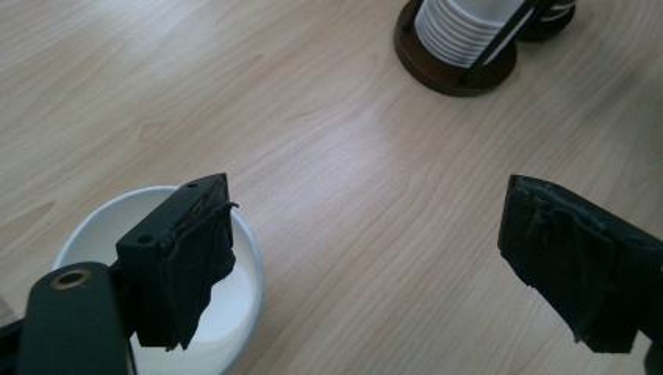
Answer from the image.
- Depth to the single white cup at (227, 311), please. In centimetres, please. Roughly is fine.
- 20 centimetres.
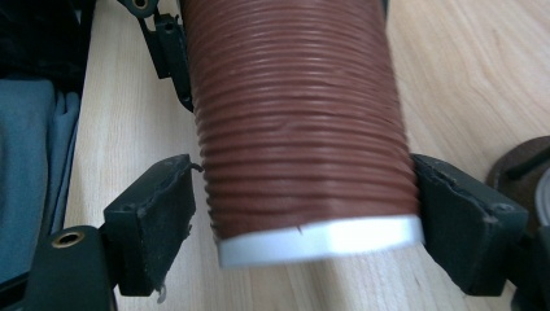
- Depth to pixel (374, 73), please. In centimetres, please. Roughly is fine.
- 7 centimetres.
